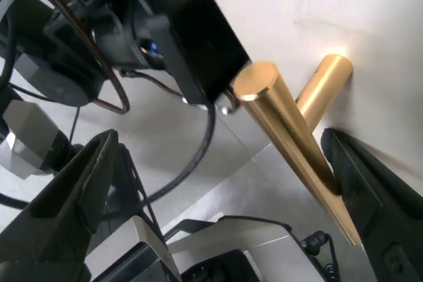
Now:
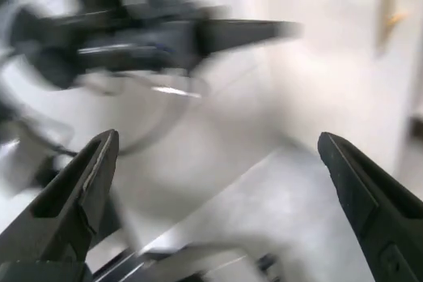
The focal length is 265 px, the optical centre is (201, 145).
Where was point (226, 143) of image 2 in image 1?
[239, 117]
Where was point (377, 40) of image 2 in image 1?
out of view
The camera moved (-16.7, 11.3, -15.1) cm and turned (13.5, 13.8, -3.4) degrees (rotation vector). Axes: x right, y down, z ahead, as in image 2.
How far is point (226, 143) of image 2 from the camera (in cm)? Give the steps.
In image 1: (239, 117)
Lens distortion: small
Without the rotation = (239, 117) rotated by (-13.5, -13.8, 3.4) degrees = (174, 180)
Disparity in x = 174 - 226 = -52 px
Pixels from centre = 174 - 201 = -27 px
Depth = (focal length * move right - pixels from centre * move ahead) / disparity = (265 * (-16.7) - (-27) * (-15.1)) / (-52) = (-4425.5 - 407.7) / (-52) = -4833.2 / (-52) = 92.9 cm
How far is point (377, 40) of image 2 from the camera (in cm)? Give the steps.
In image 1: out of view, so can't triangulate
Depth by eye: about 43.3 cm
